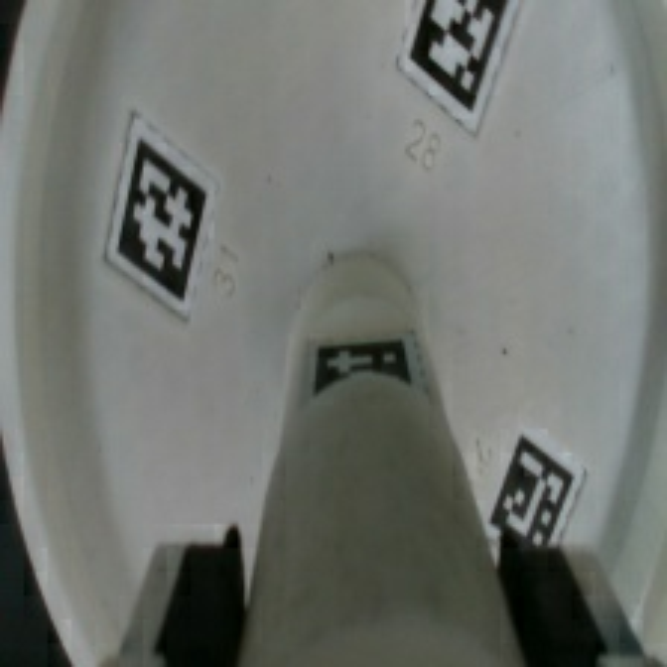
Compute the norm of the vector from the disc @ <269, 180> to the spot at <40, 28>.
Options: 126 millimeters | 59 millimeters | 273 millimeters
59 millimeters
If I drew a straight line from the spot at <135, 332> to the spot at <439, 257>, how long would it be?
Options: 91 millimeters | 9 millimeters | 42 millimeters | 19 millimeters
91 millimeters
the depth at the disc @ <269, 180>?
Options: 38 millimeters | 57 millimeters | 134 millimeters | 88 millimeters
134 millimeters
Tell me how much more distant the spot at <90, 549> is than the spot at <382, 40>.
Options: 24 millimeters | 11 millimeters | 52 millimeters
24 millimeters
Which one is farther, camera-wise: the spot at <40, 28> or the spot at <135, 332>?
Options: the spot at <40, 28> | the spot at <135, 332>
the spot at <135, 332>
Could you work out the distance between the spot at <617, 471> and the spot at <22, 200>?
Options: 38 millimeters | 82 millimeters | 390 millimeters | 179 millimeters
179 millimeters
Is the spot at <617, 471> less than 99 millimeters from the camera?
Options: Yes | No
No
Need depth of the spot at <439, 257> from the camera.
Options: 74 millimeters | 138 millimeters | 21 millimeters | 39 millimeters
138 millimeters
